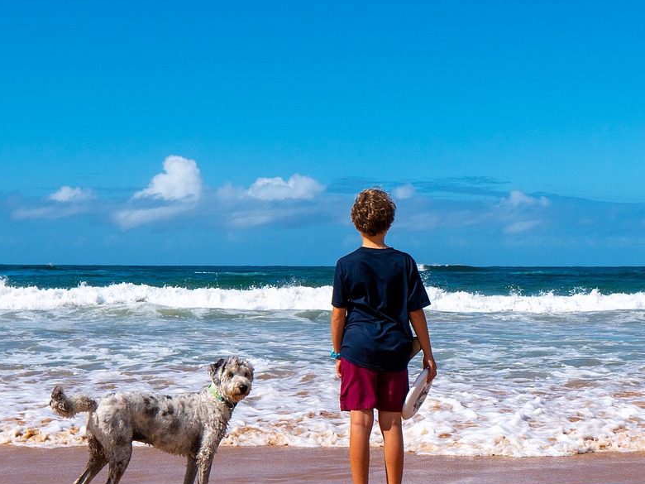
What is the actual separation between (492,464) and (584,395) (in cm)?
284

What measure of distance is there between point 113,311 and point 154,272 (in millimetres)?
39349

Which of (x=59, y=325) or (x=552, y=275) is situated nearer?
(x=59, y=325)

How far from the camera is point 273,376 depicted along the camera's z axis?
10.5m

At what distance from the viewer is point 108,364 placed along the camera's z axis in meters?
11.7

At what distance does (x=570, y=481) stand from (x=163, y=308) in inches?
724

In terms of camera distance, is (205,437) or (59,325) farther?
(59,325)

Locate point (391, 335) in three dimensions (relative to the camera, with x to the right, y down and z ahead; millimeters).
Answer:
(394, 531, 5251)

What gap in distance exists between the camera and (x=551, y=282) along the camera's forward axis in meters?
42.6

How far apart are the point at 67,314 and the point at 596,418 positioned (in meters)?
15.8

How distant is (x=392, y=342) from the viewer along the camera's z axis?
5247mm

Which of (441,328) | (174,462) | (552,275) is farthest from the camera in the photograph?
(552,275)

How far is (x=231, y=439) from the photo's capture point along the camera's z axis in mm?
7417

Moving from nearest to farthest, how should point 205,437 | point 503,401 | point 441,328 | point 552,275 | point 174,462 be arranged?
point 205,437
point 174,462
point 503,401
point 441,328
point 552,275

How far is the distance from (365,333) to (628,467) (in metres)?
2.46

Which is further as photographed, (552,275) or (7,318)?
(552,275)

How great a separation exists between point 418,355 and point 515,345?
152 centimetres

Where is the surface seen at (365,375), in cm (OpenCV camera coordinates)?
(24, 76, 527)

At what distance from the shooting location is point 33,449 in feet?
23.4

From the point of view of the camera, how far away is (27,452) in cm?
704

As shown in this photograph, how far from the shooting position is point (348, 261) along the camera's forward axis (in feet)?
17.1

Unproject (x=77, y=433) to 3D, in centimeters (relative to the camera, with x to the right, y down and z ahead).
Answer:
(-195, 153, 754)

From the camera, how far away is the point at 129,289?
3036cm
